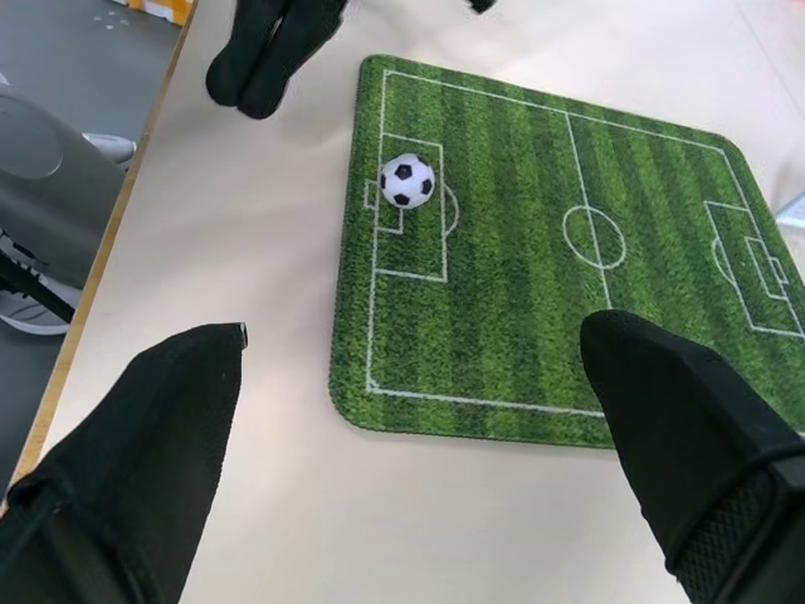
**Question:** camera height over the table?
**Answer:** 16.2 centimeters

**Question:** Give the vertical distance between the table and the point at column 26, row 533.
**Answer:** 10.1 centimeters

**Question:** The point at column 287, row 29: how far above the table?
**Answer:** 6.4 centimeters

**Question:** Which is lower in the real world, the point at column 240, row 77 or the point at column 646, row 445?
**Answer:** the point at column 240, row 77

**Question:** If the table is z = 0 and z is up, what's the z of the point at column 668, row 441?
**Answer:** 9.7 centimeters

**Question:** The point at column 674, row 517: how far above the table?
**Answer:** 9.3 centimeters

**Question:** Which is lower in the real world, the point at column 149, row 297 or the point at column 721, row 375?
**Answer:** the point at column 149, row 297

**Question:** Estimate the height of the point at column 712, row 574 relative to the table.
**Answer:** 9.8 centimeters

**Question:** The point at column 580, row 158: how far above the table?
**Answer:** 0.0 centimeters

